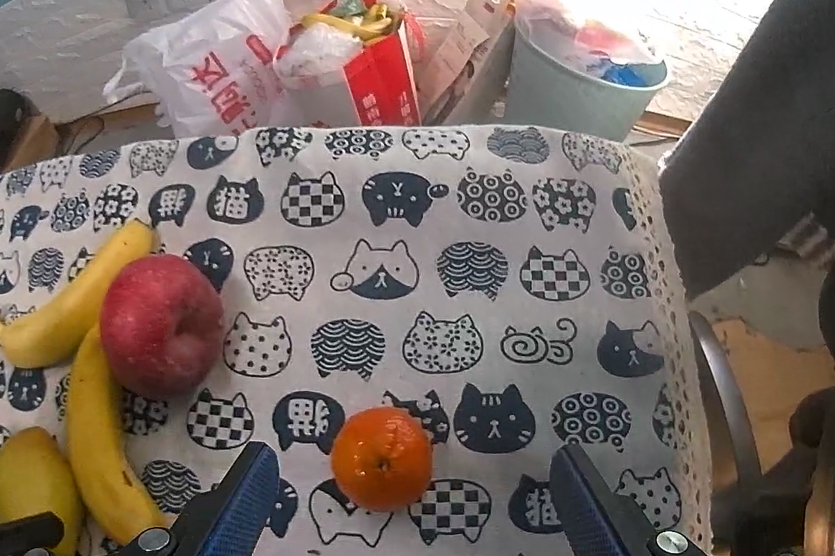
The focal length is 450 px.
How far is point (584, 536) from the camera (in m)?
0.088
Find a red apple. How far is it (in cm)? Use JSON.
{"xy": [161, 318], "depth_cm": 18.4}
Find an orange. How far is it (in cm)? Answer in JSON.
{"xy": [383, 452], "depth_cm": 18.3}
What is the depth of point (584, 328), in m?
0.237
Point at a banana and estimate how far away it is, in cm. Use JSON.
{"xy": [120, 504], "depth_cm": 18.1}
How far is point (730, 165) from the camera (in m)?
0.224
